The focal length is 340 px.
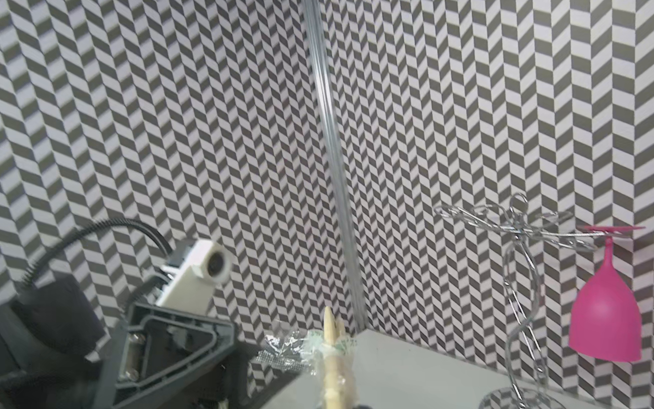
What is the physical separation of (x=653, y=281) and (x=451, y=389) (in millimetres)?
385

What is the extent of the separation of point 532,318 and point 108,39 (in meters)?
0.83

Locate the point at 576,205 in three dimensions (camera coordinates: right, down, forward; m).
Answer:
(0.397, 0.003, 0.543)

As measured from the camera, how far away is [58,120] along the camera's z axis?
569 mm

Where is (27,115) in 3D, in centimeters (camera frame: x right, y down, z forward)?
(-48.3, -13.1, 54.6)

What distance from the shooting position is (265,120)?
83.2cm

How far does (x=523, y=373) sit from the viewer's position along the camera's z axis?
0.65 m

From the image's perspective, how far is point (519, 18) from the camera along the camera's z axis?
568 mm

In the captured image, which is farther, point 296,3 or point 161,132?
point 296,3

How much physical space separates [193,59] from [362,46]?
380mm

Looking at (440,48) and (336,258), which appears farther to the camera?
(336,258)

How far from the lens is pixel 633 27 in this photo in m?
0.47

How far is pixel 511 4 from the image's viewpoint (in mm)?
573

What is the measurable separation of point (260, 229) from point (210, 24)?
432mm

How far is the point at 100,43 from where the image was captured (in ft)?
2.02

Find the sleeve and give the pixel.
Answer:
(292, 350)

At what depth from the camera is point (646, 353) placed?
499 millimetres

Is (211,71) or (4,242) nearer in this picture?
(4,242)
